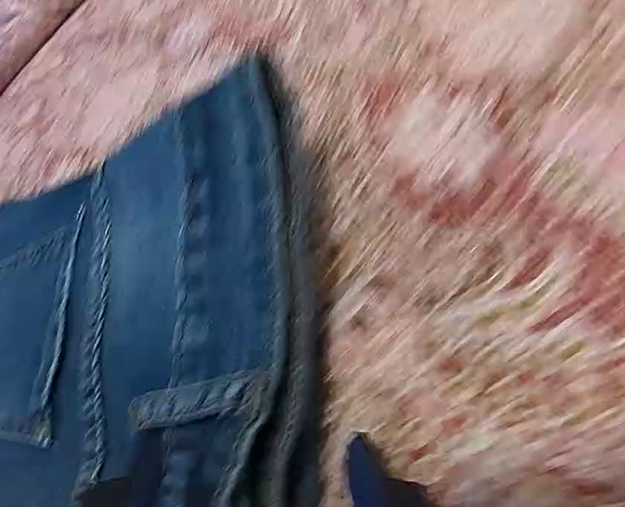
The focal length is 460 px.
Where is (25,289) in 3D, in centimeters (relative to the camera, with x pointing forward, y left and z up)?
(23.2, 16.6, -1.6)

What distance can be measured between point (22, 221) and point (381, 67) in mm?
239

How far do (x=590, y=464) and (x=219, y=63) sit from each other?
0.28 m

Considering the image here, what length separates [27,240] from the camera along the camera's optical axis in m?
0.25

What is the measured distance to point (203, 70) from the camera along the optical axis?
0.28 meters

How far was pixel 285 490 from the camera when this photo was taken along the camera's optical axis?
127 mm

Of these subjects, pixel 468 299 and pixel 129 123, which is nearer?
pixel 468 299

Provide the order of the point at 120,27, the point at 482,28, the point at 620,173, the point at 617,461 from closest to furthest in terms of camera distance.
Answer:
1. the point at 617,461
2. the point at 620,173
3. the point at 482,28
4. the point at 120,27

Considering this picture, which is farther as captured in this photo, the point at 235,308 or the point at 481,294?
the point at 235,308

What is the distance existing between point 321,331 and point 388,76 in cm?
11.8

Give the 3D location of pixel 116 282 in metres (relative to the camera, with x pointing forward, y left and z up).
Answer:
(0.190, 0.086, -0.011)

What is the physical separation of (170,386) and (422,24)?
199 millimetres

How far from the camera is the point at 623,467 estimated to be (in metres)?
0.09

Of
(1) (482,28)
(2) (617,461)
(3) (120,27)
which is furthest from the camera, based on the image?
(3) (120,27)

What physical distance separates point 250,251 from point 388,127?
0.08 metres

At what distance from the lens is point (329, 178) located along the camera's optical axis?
183mm

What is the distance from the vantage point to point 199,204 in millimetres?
178

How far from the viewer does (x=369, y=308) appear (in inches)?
5.90

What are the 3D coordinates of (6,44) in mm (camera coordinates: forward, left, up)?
(621, 511, 398)

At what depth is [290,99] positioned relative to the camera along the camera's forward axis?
21.8 cm

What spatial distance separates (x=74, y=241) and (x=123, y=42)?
0.892 ft

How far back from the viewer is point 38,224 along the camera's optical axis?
25.0 cm

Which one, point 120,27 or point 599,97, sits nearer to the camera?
point 599,97
